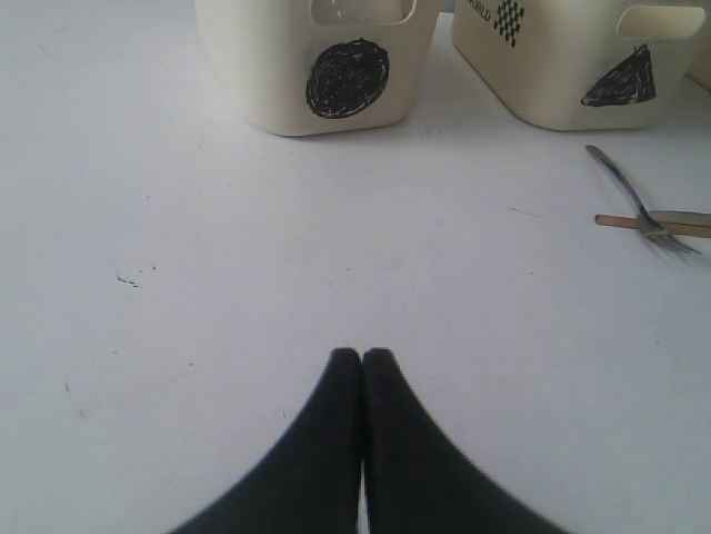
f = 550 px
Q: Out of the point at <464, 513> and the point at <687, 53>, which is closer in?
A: The point at <464, 513>
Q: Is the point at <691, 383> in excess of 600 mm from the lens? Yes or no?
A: No
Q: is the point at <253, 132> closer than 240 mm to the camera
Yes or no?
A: No
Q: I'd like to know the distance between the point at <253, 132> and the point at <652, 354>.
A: 319 mm
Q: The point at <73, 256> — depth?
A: 317 mm
